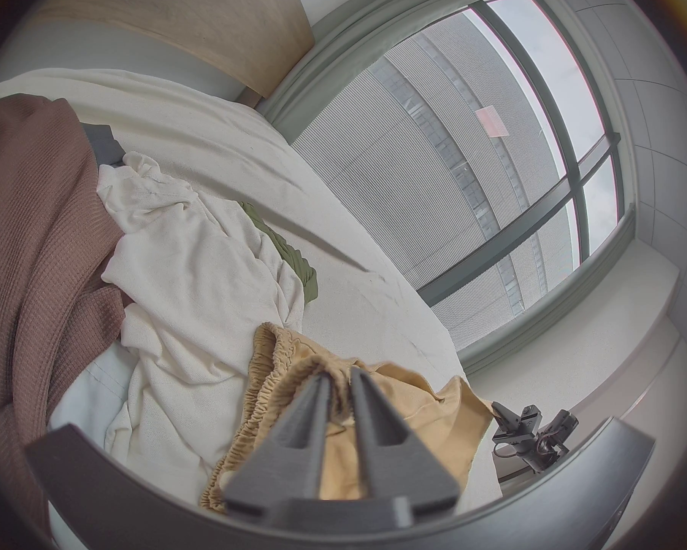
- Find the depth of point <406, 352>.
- 0.478 meters.
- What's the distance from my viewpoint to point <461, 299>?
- 1.370 meters.
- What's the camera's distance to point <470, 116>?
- 0.871 meters.
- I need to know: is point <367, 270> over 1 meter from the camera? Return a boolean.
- False
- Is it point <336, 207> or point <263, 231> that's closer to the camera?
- Point <263, 231>.
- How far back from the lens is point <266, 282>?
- 0.171 meters.
